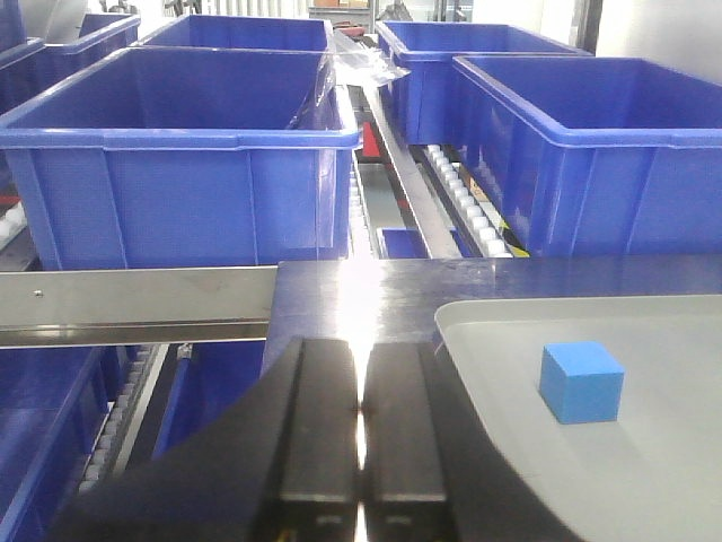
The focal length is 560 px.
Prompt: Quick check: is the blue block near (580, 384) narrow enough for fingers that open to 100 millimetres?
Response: Yes

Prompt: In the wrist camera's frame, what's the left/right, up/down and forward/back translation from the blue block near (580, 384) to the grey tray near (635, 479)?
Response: Right by 18 millimetres, down by 42 millimetres and back by 26 millimetres

